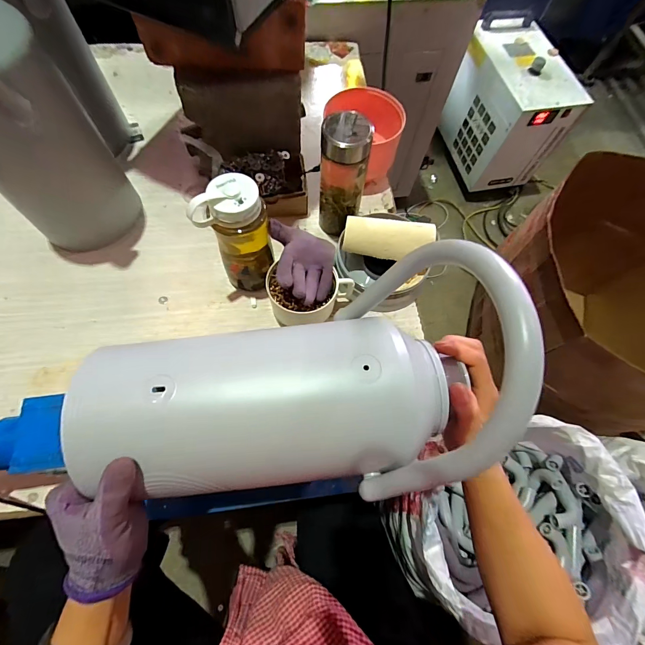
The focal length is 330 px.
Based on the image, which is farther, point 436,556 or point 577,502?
point 577,502

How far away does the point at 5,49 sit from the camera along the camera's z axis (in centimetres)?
35.4

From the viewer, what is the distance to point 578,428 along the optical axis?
643 millimetres

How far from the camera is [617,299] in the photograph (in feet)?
4.183

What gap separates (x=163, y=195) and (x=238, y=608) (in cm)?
71.9

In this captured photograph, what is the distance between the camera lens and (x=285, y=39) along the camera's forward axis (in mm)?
475

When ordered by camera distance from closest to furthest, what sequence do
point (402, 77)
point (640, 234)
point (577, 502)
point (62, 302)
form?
point (62, 302) < point (577, 502) < point (402, 77) < point (640, 234)

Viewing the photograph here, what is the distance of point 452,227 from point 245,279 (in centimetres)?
124.9

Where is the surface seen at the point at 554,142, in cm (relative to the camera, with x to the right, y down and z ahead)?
(94.8, -73.6, 139.3)

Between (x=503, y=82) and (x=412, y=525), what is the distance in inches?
58.82

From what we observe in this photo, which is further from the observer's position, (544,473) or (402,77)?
(402,77)

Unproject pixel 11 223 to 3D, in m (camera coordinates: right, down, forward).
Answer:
(-0.549, -0.174, 0.595)

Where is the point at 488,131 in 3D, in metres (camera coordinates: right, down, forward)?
(0.666, -0.763, 1.368)

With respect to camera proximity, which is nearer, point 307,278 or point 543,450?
point 307,278

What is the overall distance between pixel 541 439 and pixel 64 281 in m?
1.011

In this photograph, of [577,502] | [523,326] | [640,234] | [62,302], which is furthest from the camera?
[640,234]

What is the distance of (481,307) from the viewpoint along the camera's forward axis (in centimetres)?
114.3

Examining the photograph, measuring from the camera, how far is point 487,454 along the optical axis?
0.677 ft

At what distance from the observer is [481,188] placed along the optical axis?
1.541 m

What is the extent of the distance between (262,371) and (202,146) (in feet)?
1.610

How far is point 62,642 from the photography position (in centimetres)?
26.6

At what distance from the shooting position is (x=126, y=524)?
270mm

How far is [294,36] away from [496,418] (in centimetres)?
54.9
